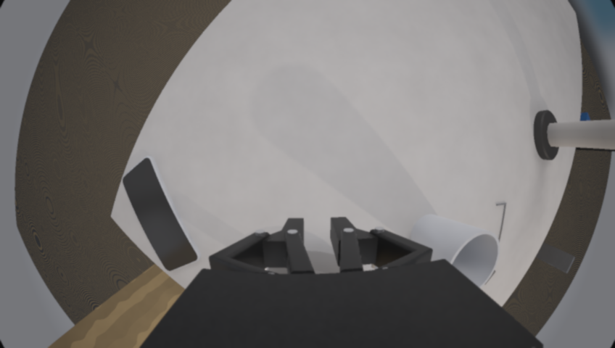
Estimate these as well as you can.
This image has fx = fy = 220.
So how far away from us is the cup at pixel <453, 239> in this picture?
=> 15.4 centimetres
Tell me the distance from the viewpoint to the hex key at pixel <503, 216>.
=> 23.3 centimetres
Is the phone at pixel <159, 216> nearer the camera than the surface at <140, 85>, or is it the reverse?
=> The phone at pixel <159, 216>
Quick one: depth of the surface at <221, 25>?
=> 21.8 centimetres
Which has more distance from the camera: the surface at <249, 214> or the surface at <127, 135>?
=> The surface at <127, 135>
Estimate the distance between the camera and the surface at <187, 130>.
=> 23.1 centimetres
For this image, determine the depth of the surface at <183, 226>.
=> 23.7 centimetres
